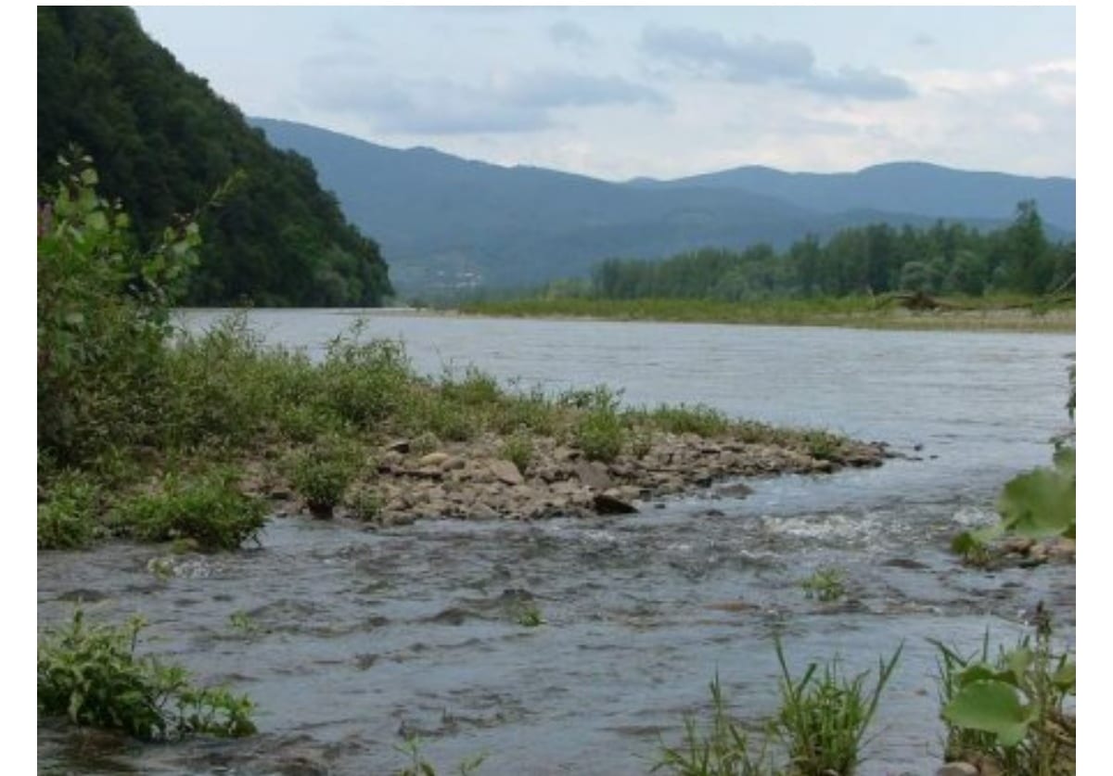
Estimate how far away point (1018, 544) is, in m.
13.98
